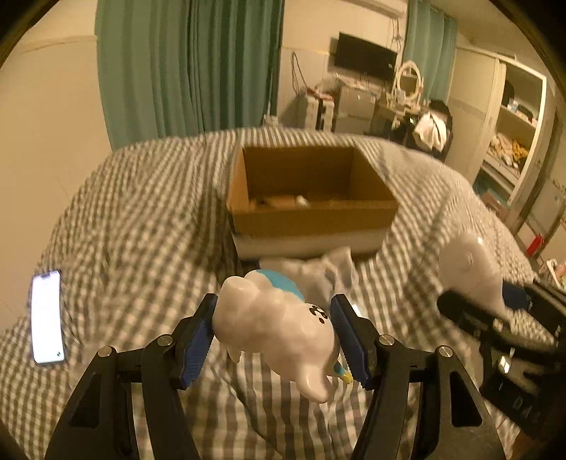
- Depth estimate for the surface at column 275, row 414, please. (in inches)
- Roughly 6.3 in
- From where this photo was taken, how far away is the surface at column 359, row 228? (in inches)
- Roughly 10.4 in
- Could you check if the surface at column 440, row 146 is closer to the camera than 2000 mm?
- Yes
